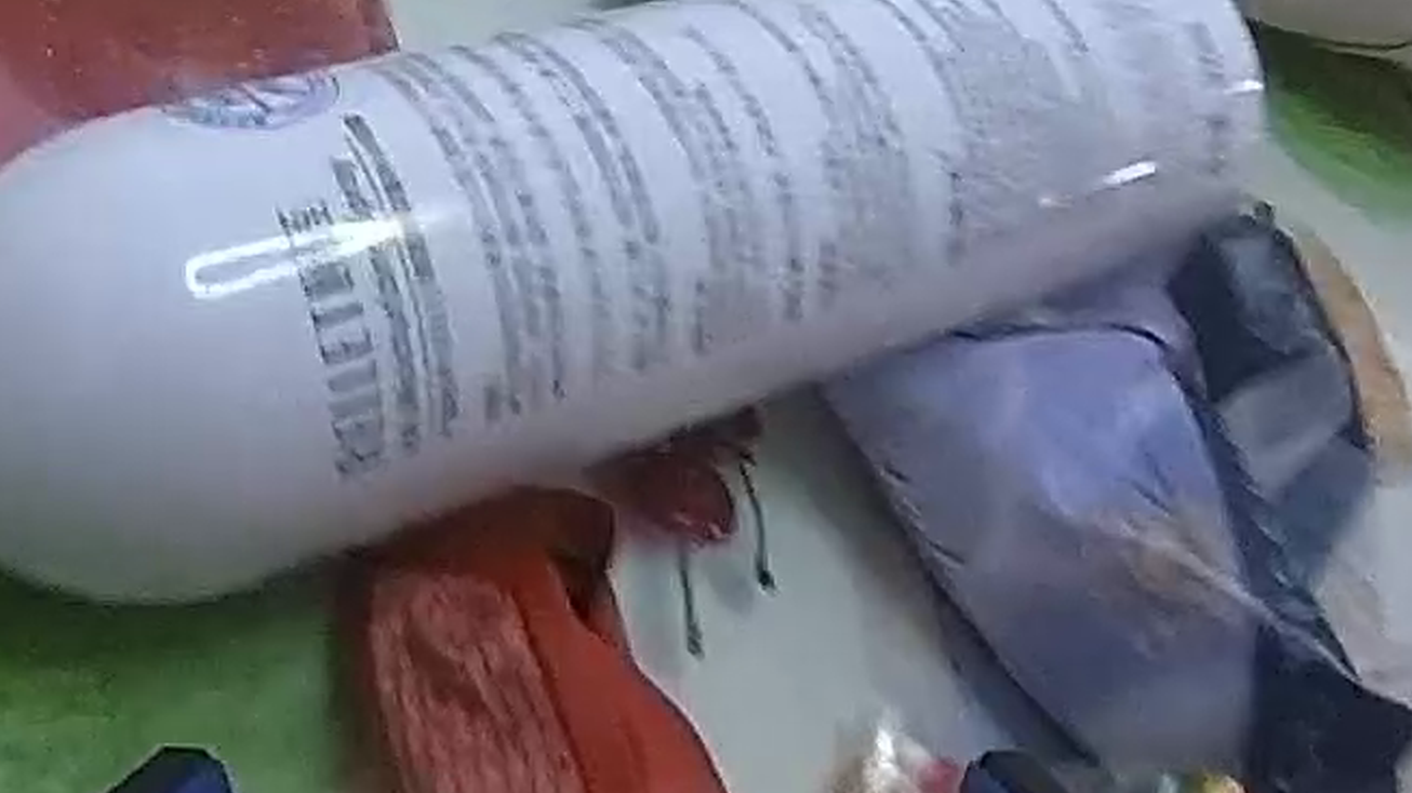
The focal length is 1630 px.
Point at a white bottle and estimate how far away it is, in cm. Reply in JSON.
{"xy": [247, 331], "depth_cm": 17.1}
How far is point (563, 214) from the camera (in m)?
0.191
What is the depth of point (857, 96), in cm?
21.7
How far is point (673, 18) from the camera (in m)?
0.217
